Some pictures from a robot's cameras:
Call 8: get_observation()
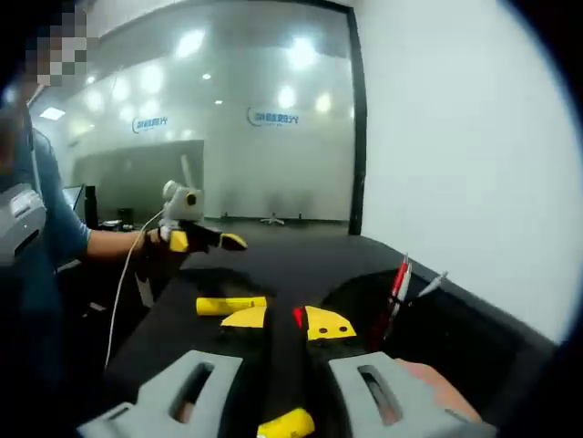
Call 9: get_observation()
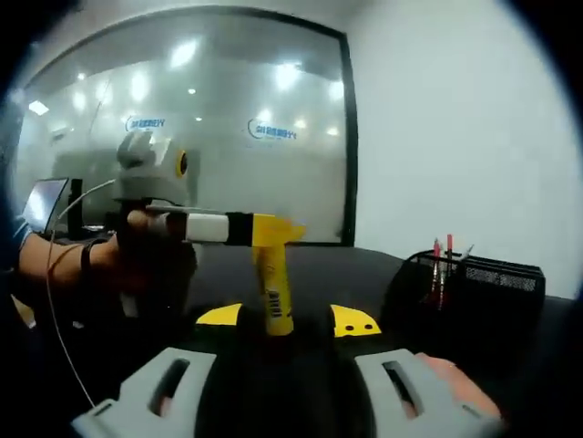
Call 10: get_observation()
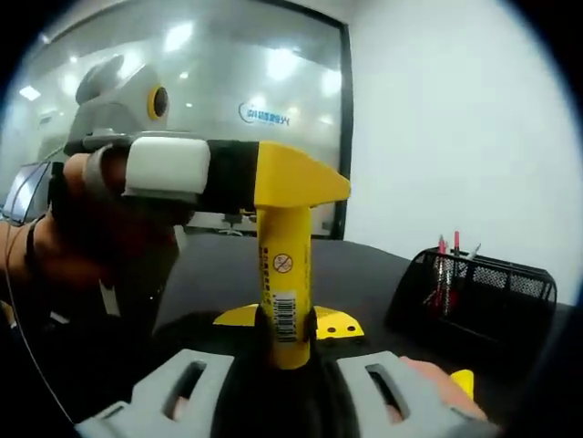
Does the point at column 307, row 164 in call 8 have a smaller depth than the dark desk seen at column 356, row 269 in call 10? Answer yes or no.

no

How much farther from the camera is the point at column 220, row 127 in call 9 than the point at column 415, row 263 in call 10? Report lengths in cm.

57.2 cm

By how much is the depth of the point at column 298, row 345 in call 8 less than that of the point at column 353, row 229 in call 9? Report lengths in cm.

74.6 cm

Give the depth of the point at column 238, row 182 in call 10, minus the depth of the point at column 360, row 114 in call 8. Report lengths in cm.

-75.8 cm

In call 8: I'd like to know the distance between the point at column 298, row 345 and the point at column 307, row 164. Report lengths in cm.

78.0 cm

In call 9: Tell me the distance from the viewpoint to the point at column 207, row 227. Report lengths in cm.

13.3 cm

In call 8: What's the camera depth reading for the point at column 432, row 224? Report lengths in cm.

46.7 cm

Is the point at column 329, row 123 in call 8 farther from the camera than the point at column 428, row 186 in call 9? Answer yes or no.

yes

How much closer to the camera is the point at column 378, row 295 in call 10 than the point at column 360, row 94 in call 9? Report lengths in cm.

60.3 cm

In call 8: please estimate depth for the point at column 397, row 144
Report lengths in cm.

61.7 cm

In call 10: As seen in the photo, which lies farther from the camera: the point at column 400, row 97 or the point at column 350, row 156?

the point at column 350, row 156

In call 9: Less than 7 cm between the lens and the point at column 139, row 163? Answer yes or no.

no

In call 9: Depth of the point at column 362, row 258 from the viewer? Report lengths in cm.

66.2 cm

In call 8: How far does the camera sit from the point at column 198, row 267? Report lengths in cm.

43.5 cm

